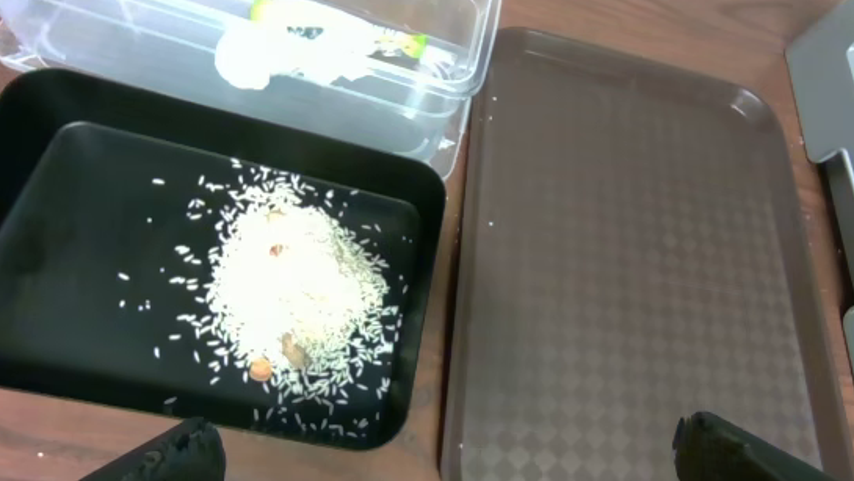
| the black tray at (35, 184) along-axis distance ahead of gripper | 24 cm |
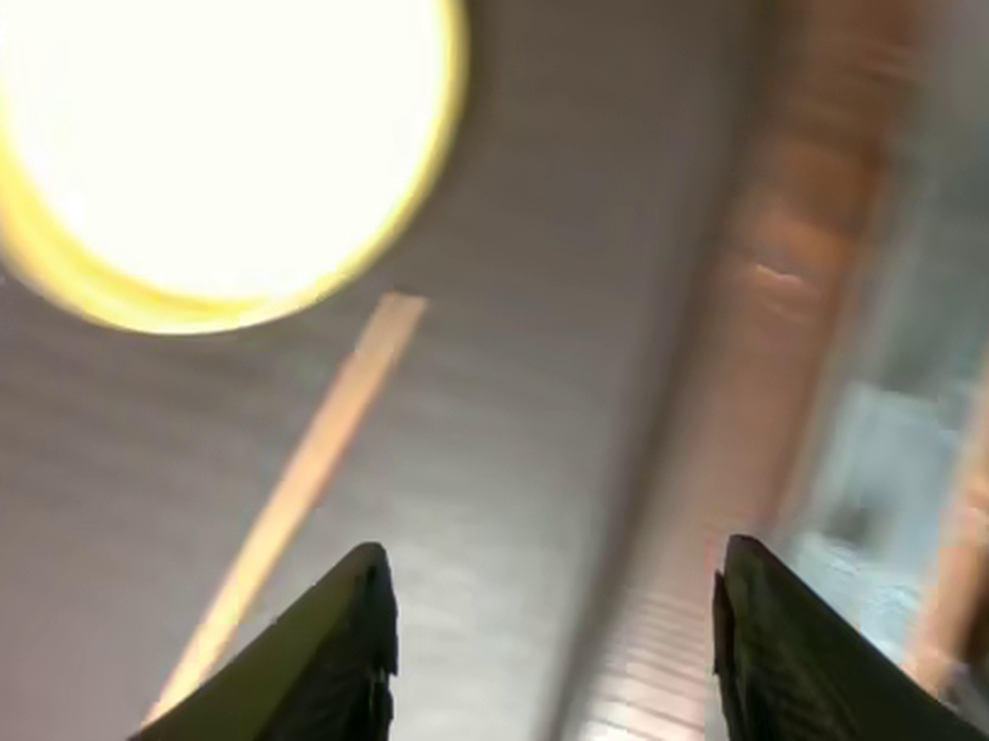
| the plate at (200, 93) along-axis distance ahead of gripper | 23 cm |
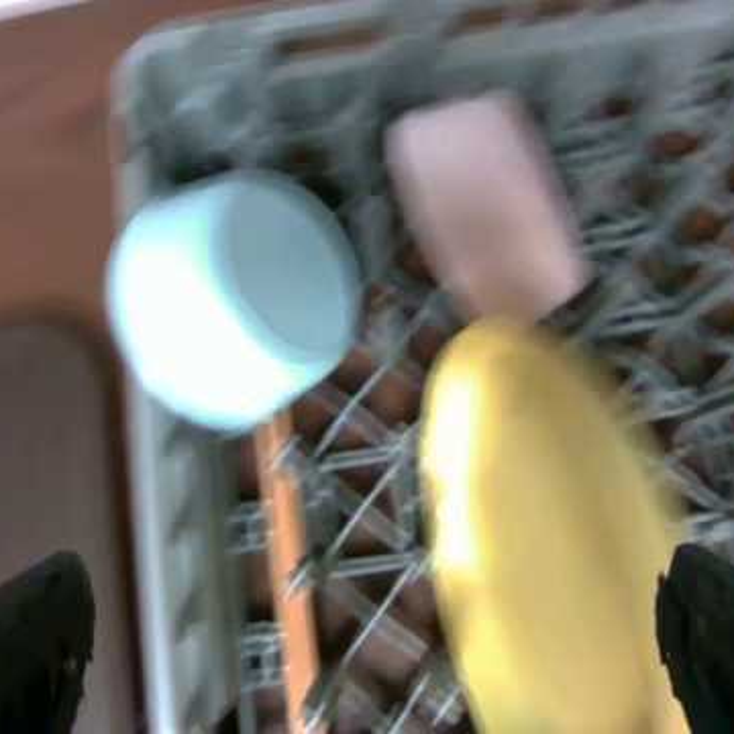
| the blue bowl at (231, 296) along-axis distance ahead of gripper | 18 cm |
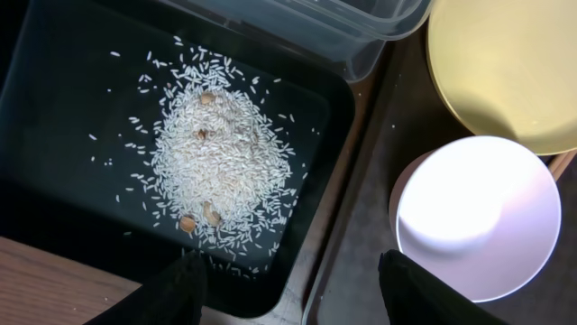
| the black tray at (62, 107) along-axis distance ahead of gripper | 16 cm |
